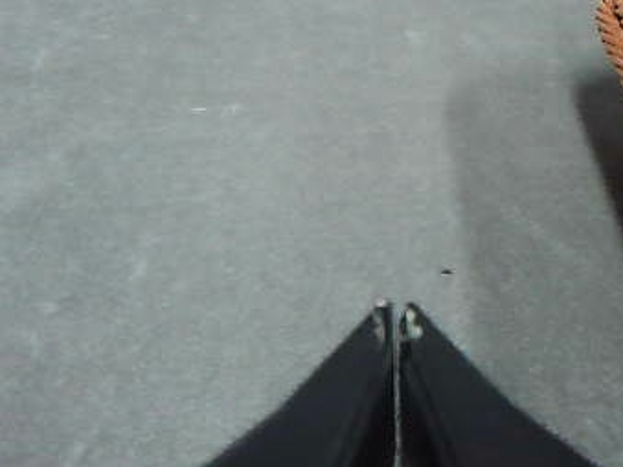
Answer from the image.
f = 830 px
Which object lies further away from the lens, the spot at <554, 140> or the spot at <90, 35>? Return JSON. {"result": "spot at <90, 35>"}
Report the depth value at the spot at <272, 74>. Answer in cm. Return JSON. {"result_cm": 43.2}
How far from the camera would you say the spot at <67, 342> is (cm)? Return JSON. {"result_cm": 30.1}
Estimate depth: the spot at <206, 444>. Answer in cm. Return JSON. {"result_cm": 26.2}
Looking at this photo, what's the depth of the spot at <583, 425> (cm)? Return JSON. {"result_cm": 25.1}
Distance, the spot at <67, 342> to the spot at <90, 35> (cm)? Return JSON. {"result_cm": 23.9}
